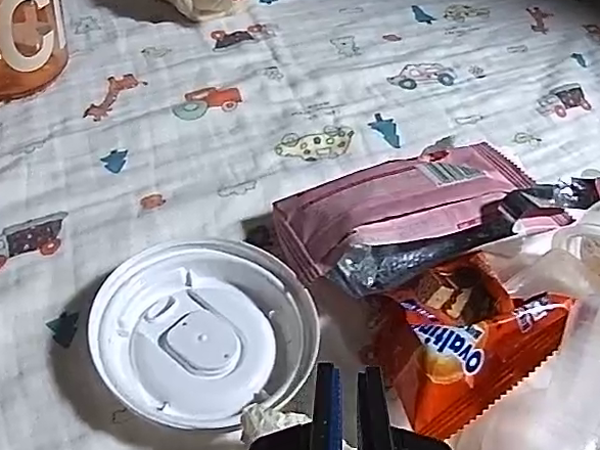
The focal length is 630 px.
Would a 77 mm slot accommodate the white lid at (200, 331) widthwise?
no
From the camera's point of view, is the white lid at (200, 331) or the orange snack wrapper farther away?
The white lid is deeper.
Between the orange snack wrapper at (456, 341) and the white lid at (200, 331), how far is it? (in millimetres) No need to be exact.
Approximately 111 mm.
